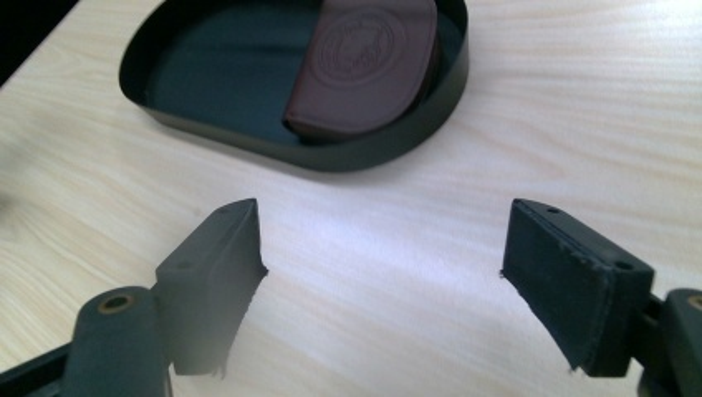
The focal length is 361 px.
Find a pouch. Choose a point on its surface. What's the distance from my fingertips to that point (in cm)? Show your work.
Where the fingertips would meet: at (378, 219), depth ≈ 11.2 cm
Pouch: at (365, 62), depth ≈ 21.3 cm
Ahead = object depth - fingertip depth = 21.3 - 11.2 = 10.1 cm
Right of the fingertips ≈ 0.0 cm
Down from the fingertips ≈ -8.7 cm
Straight-line distance = √(ahead² + right² + down²) = √(10.1² + 0.0² + (-8.7)²) = 13.3 cm
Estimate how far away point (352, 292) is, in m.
0.188
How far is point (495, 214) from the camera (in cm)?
18.1
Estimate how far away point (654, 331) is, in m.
0.064
